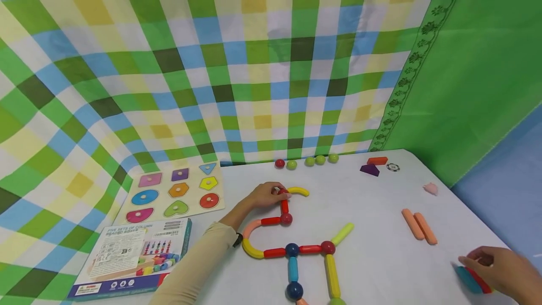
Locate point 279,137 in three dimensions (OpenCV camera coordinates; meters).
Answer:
(0.041, -0.058, 0.650)

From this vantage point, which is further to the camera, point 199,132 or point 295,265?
point 199,132

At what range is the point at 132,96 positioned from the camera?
1.671ft

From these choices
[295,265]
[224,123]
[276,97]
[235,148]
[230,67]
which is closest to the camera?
[295,265]

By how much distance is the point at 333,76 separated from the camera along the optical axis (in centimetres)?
50.8

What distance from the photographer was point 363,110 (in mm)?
612

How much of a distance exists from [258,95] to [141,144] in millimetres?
419

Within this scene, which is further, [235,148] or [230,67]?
[235,148]

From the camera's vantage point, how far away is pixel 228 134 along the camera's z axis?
64.9 centimetres

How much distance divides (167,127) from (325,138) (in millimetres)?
503

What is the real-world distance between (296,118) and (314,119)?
5.6 centimetres

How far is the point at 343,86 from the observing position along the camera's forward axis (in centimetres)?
53.3

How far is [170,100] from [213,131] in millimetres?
159

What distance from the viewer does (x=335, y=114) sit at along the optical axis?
0.60m

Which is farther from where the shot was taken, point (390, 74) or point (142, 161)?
point (142, 161)

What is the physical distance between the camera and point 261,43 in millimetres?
444

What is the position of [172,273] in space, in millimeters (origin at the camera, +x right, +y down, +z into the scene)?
(-162, 228, 339)

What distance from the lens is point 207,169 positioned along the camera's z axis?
0.71 m

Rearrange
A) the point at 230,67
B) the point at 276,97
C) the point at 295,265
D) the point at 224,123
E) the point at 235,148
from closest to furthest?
the point at 295,265 < the point at 230,67 < the point at 276,97 < the point at 224,123 < the point at 235,148

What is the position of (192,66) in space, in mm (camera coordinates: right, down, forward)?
(-182, -232, 481)

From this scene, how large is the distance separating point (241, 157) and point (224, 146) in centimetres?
7.7

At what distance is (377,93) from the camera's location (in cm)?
57.8

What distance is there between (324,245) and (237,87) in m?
0.49
